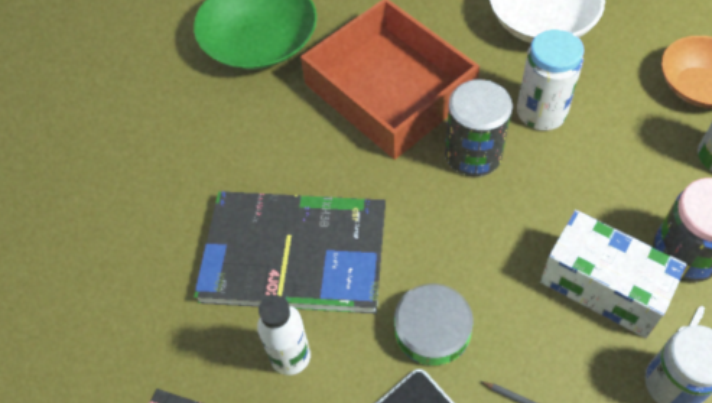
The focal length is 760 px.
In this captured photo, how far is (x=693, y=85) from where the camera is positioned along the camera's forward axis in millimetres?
1015

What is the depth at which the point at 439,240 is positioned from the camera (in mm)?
921

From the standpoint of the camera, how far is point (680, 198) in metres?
0.81

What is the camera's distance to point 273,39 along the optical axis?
3.595ft

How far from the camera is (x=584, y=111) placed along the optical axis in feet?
3.31

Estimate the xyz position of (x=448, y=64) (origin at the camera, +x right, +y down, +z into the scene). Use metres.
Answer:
(0.126, -0.188, 1.029)

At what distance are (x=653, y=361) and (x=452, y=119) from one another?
341mm

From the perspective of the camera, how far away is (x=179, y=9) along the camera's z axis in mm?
1142

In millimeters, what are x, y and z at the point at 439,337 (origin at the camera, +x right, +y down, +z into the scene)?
(90, 144, 822)

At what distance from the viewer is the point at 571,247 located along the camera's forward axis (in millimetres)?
831

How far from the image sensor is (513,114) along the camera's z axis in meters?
1.01

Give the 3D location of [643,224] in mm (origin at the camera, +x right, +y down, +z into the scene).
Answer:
(349, 28, 917)

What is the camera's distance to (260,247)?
909 mm
